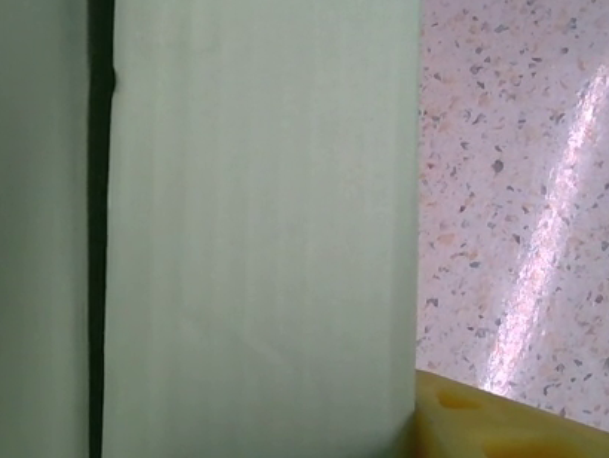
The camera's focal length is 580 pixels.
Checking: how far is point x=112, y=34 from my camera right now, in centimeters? 5.7
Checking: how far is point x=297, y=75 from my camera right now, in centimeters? 6.3
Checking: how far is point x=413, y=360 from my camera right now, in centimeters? 7.1
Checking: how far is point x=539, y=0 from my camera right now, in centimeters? 18.1
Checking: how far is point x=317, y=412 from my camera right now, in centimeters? 6.6
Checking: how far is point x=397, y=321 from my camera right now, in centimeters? 6.9
